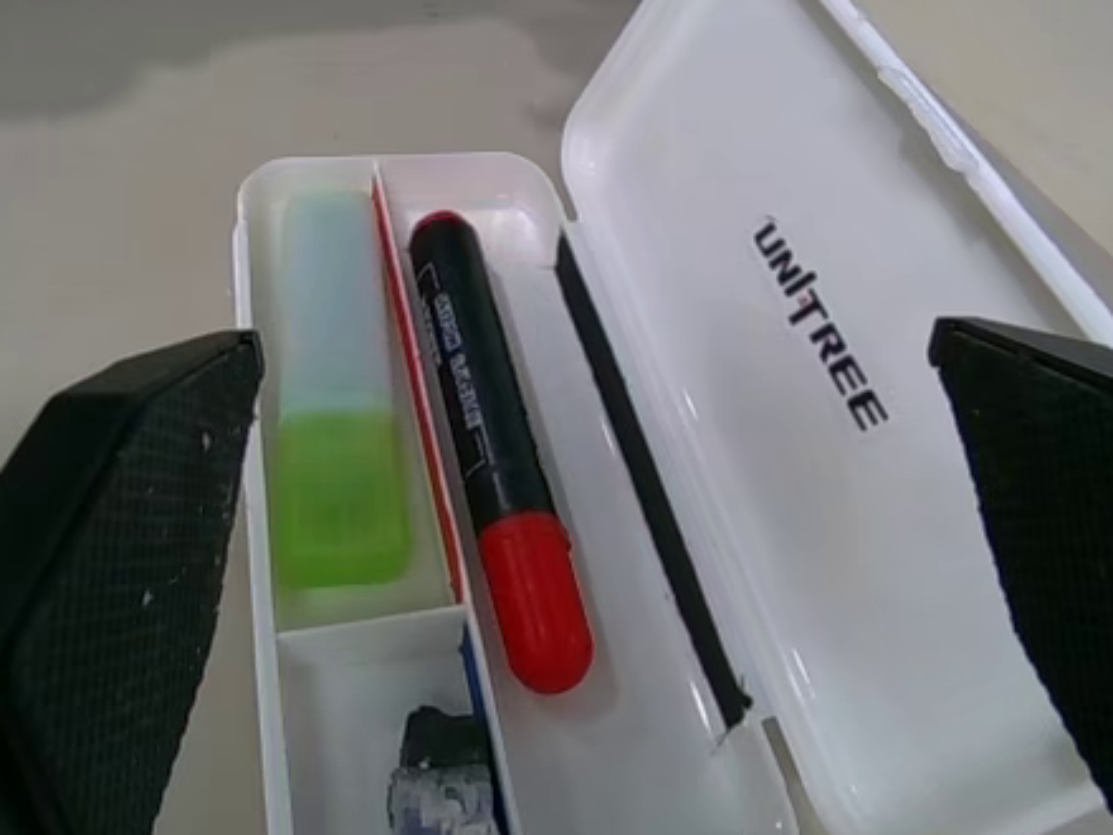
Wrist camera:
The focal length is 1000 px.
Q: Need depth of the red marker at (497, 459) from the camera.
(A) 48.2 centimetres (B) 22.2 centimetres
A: (B)
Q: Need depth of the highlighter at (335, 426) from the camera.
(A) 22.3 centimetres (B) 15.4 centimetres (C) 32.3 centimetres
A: (A)
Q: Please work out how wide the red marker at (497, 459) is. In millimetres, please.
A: 17 millimetres
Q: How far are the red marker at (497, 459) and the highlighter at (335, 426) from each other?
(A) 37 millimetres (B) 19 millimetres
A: (A)
